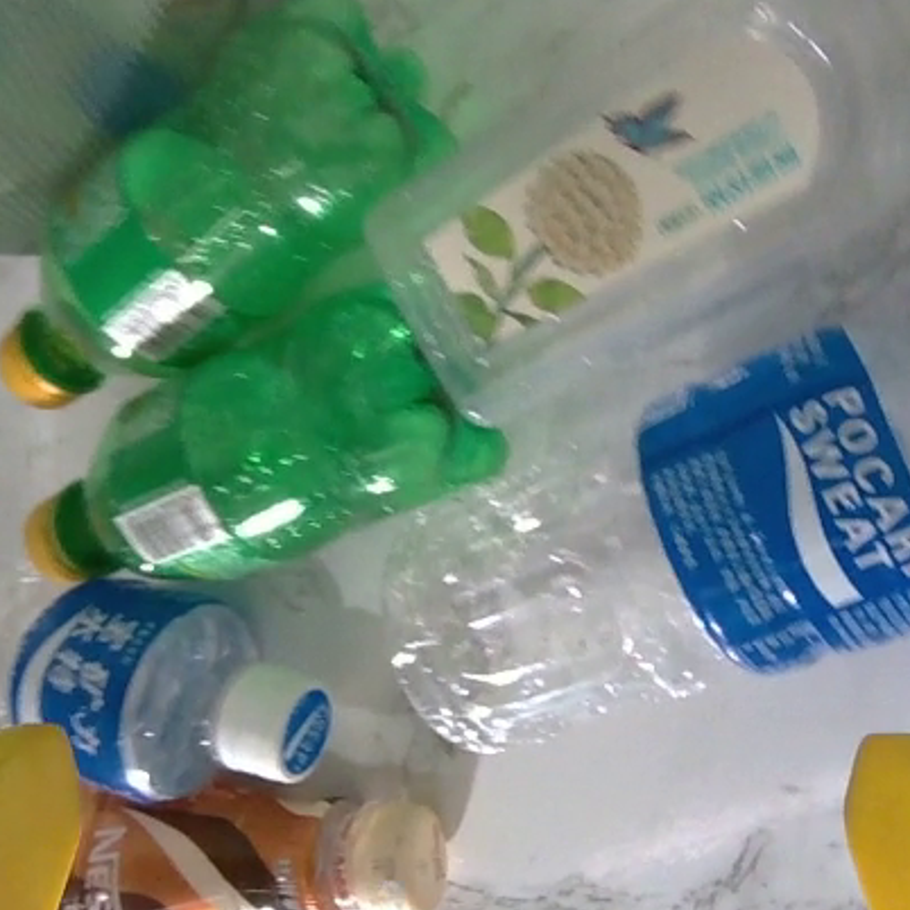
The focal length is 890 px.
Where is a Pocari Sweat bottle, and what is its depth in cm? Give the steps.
Position in the image: (800, 508)
Edges: (742, 365), (825, 650)
Span in the image = sqrt((825 - 742)^2 + (650 - 365)^2) = 297 px
Physical span: about 5.7 cm
Distance from the camera = focal length * physical span / span in the image = 890 * 5.7 / 297 = 17.1 cm
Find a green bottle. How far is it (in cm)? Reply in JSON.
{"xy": [200, 229], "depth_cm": 22.2}
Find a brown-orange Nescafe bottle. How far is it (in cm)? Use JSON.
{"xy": [191, 874], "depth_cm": 26.4}
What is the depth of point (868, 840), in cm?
9.0
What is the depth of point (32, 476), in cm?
34.3
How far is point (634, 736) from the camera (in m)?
0.25
